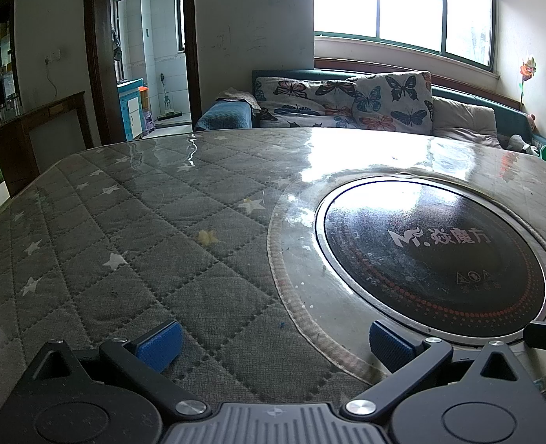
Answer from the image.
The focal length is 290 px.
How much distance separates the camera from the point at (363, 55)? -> approximately 2.18 m
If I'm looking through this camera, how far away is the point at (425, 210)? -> approximately 0.27 m
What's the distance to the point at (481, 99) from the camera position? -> approximately 1.69 m
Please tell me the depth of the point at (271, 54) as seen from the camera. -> approximately 1.73 m
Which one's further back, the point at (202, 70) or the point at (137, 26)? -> the point at (137, 26)
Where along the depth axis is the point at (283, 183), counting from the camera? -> approximately 0.31 m
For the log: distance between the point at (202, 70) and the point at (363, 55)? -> approximately 1.40 m
